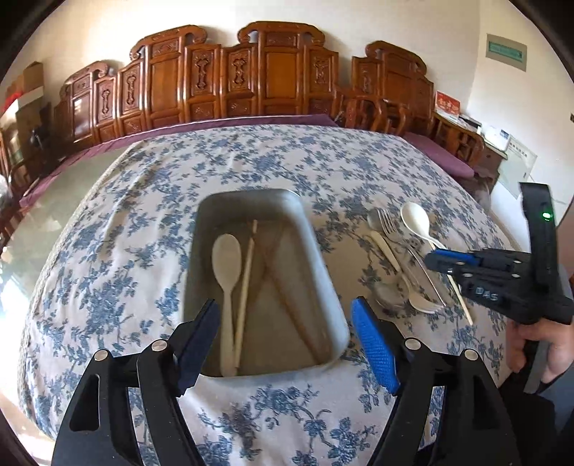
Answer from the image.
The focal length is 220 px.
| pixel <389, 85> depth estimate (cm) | 110 |
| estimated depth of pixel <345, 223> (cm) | 32 |
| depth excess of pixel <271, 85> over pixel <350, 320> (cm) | 84 |
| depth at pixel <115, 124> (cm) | 96 |
